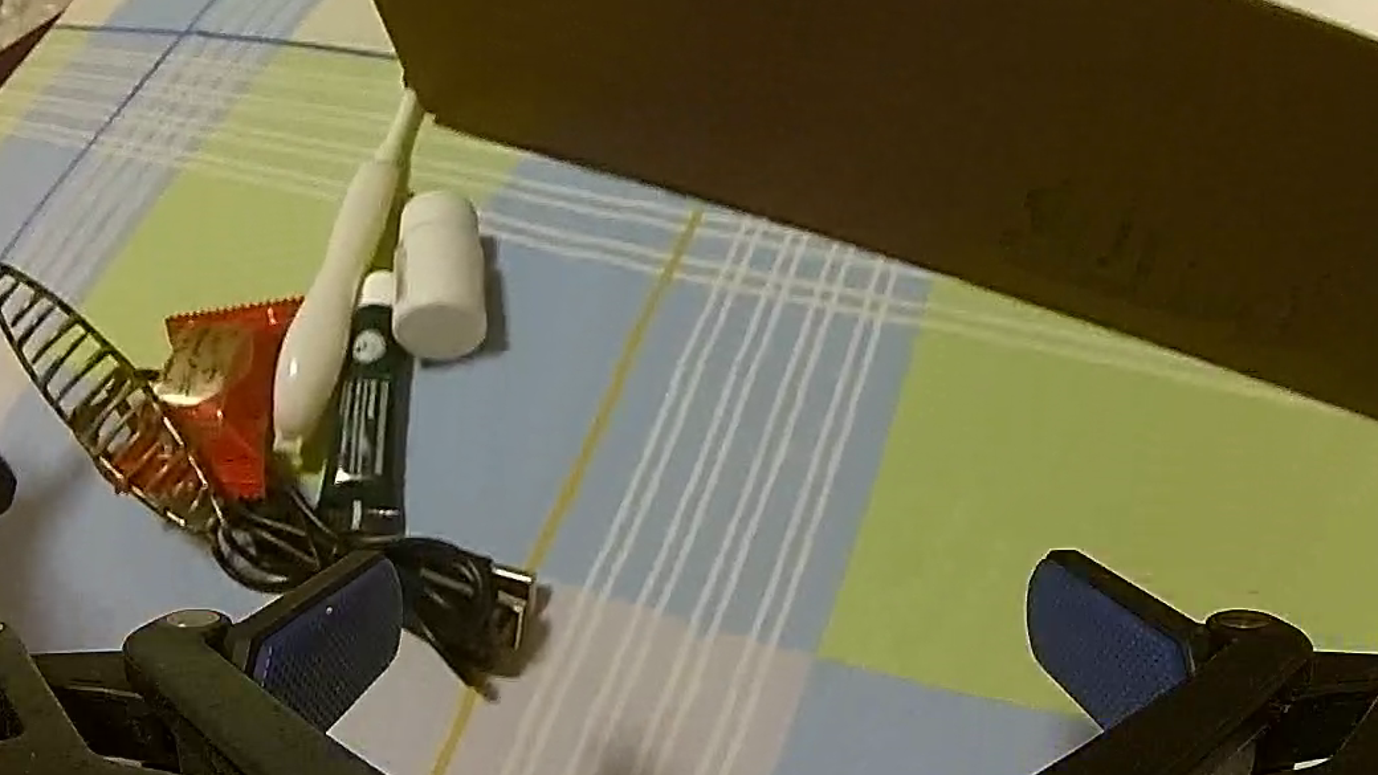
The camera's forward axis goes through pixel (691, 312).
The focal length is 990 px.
Taking the camera as the origin, where is the small white bottle? Express it as x, y, z in mm along x right, y forward, z up.
(-74, 269, 2)

Give the 3D coordinates of the red snack packet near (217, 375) relative to the camera origin, in mm, with the axis convention x right, y forward, z up.
(-138, 257, -15)

